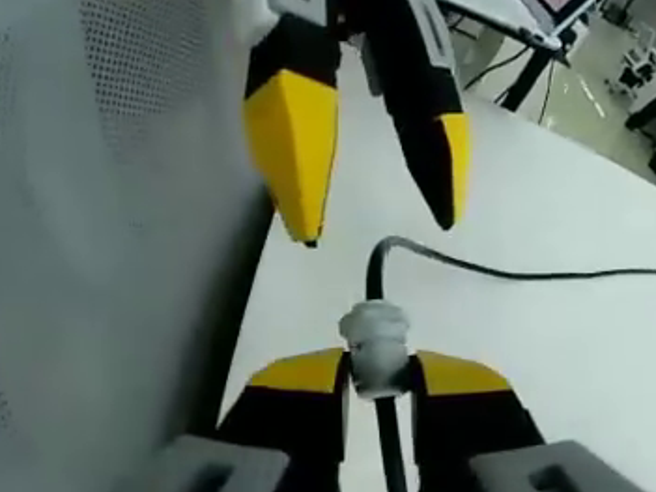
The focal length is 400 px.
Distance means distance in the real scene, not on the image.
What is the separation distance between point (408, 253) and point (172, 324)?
21.2 centimetres

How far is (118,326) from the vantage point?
0.688 ft

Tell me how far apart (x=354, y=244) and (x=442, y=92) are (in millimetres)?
204

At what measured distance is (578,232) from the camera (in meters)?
0.45

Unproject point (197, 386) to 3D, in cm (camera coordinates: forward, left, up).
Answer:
(27.3, 10.0, -10.7)

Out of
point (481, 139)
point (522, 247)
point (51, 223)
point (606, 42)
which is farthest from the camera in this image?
point (606, 42)

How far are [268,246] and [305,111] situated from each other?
0.676ft

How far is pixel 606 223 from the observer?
48.3 centimetres

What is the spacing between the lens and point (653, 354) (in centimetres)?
36.4

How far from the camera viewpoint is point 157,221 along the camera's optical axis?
23.0 centimetres

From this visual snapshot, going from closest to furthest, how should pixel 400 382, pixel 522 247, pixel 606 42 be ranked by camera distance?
1. pixel 400 382
2. pixel 522 247
3. pixel 606 42

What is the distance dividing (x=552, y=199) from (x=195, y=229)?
448mm

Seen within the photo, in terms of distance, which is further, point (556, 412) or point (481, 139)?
point (481, 139)

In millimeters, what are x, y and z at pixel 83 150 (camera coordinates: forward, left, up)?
(165, 124, 41)

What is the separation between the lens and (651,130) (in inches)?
110.05

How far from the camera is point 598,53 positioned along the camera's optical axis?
3.71m

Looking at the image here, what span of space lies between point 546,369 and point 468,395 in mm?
303

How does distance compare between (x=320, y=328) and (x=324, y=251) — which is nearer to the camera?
(x=320, y=328)

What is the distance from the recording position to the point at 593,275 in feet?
1.35

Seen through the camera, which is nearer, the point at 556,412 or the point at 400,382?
the point at 400,382

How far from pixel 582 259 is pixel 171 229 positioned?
45.7 centimetres

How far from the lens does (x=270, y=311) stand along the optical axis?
289 mm

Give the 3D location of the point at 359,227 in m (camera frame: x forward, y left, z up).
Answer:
(0.355, -0.029, 0.017)
